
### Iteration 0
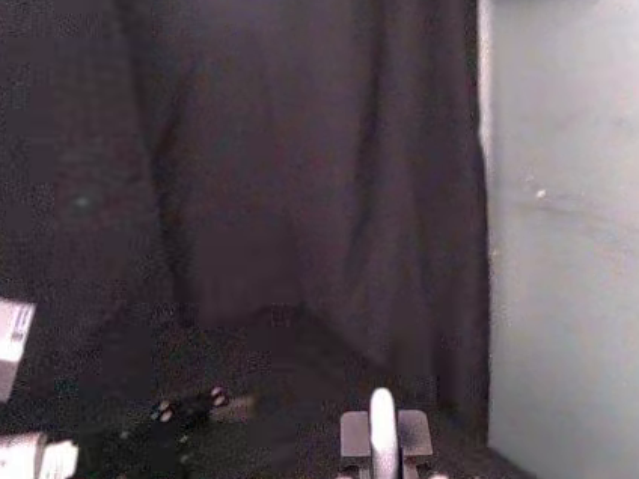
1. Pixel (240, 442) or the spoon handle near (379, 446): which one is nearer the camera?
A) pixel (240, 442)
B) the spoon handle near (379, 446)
B) the spoon handle near (379, 446)
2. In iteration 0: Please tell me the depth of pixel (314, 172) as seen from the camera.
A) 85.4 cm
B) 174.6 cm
A) 85.4 cm

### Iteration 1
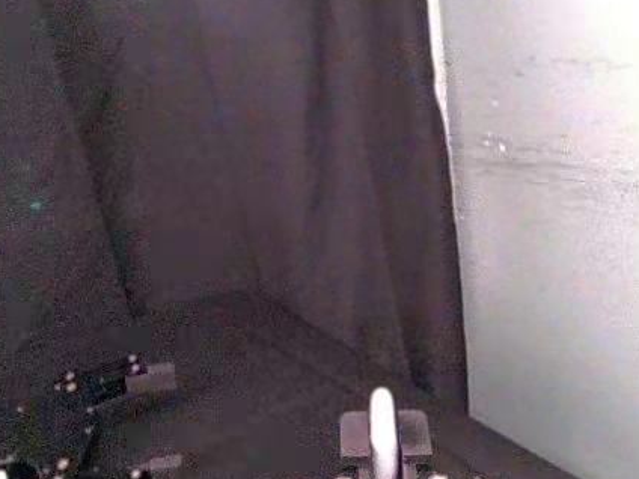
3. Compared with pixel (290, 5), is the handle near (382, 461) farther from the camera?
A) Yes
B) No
B) No
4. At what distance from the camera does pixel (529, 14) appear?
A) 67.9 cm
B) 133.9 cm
A) 67.9 cm

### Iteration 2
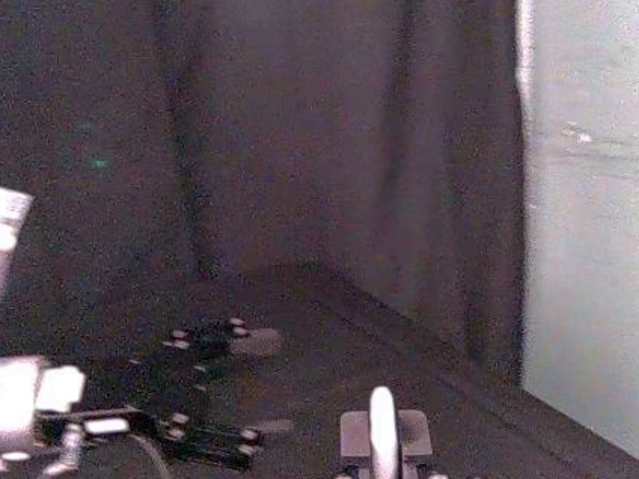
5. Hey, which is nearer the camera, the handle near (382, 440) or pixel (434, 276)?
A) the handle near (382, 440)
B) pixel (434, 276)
A) the handle near (382, 440)

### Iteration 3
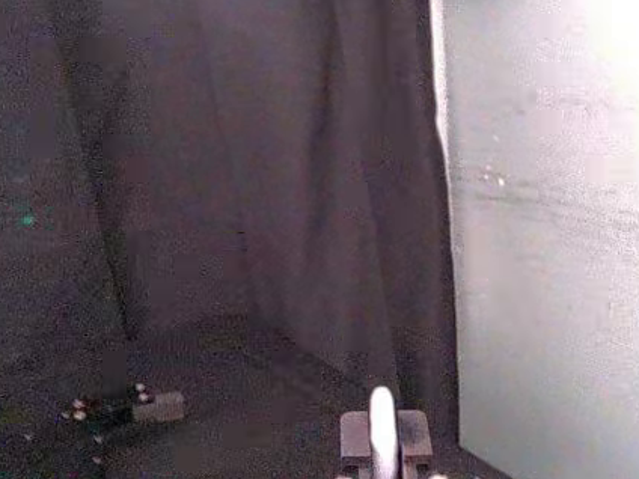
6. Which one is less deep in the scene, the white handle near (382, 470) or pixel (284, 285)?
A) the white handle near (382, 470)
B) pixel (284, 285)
A) the white handle near (382, 470)
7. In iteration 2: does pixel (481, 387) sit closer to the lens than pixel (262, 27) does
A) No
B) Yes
B) Yes
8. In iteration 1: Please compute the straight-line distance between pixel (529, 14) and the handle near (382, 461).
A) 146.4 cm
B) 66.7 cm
B) 66.7 cm
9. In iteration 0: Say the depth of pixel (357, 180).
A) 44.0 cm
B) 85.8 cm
B) 85.8 cm
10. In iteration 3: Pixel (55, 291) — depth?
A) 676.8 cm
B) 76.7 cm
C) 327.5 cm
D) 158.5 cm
B) 76.7 cm
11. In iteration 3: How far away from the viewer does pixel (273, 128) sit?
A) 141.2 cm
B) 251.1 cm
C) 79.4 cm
C) 79.4 cm
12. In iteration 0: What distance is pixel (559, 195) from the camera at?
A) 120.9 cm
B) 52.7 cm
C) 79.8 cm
C) 79.8 cm
